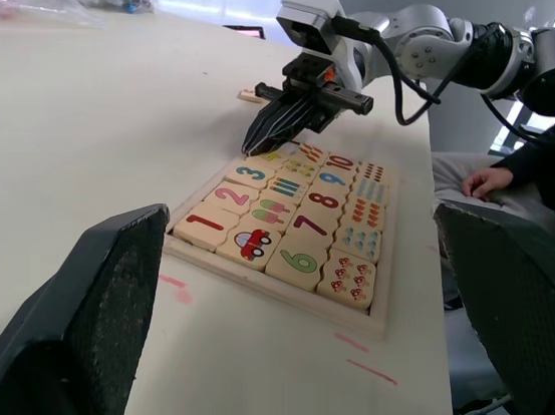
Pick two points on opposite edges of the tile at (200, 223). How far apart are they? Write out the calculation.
True size: about 2.7 cm
Endpoints: (184, 216), (226, 234)
Size in the image = sqrt((226 - 184)^2 + (234 - 216)^2) = 46 px
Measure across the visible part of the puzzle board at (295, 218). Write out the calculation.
True size: about 12.6 cm
Endpoints: (207, 184), (391, 256)
Size in the image = sqrt((391 - 207)^2 + (256 - 184)^2) = 198 px
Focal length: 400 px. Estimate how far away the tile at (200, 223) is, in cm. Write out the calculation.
Distance = focal length * true size / size in the image = 400 * 2.7 / 46 = 23.5 cm
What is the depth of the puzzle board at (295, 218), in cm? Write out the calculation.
Distance = focal length * true size / size in the image = 400 * 12.6 / 198 = 25.5 cm
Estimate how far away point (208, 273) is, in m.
0.195
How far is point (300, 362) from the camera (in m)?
0.163
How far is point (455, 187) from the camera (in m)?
1.063
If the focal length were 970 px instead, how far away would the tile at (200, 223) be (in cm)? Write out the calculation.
Distance = focal length * true size / size in the image = 970 * 2.7 / 46 = 56.9 cm
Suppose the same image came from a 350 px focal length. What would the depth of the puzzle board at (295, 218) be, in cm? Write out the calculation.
Distance = focal length * true size / size in the image = 350 * 12.6 / 198 = 22.3 cm
